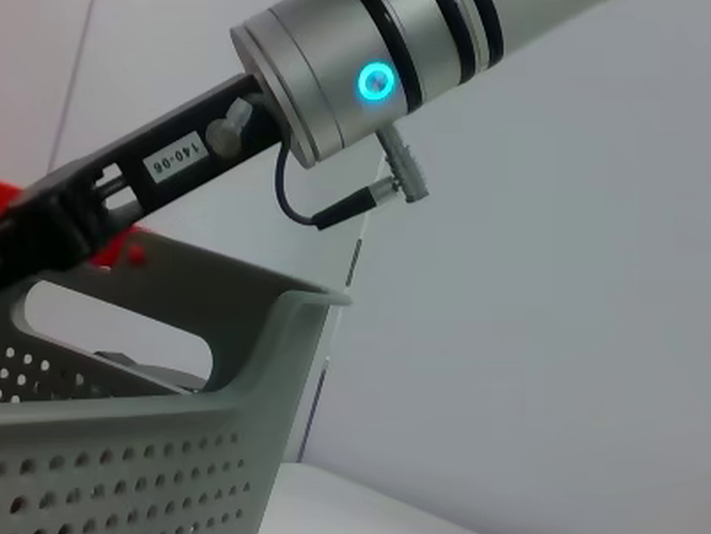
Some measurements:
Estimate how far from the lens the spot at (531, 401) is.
Around 89.9 centimetres
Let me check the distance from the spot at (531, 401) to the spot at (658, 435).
Around 10.5 centimetres
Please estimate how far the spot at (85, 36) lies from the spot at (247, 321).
Around 23.9 centimetres
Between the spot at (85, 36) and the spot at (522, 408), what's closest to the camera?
The spot at (85, 36)
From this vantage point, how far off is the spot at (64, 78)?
Around 60.1 centimetres
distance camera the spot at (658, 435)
Around 86.1 centimetres
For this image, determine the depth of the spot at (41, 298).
Around 64.0 centimetres
